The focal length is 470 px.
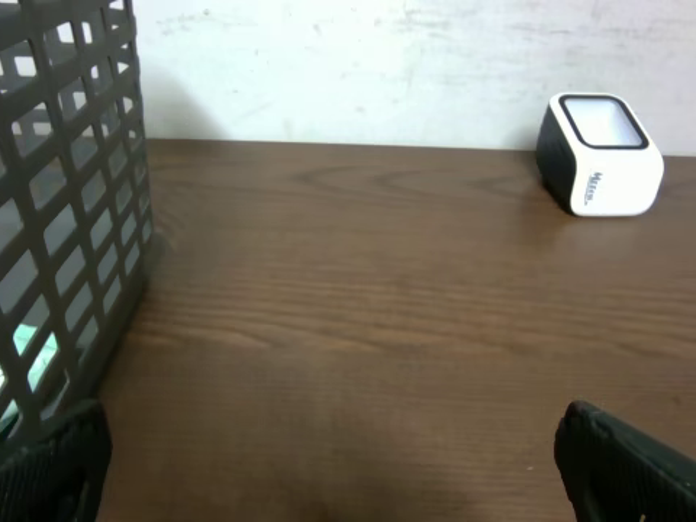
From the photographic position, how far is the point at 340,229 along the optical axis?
1.413 feet

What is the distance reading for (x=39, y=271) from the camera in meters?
0.185

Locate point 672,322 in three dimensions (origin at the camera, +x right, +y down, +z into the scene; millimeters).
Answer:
(239, 45, 353)

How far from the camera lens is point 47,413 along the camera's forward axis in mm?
196

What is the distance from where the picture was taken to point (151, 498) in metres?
0.226

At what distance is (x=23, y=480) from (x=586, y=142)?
497 millimetres

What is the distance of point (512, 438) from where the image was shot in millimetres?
267

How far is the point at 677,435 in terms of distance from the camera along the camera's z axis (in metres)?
0.274

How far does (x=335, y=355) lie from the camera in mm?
309

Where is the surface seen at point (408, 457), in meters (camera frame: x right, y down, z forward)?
(0.032, 0.106, 0.253)

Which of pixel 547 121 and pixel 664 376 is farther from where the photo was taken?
pixel 547 121

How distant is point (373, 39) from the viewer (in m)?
0.524

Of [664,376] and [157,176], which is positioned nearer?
[664,376]

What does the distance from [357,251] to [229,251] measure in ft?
0.356

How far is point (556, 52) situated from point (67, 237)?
536 mm

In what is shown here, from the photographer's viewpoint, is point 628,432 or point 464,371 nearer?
point 628,432

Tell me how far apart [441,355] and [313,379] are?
0.086 meters
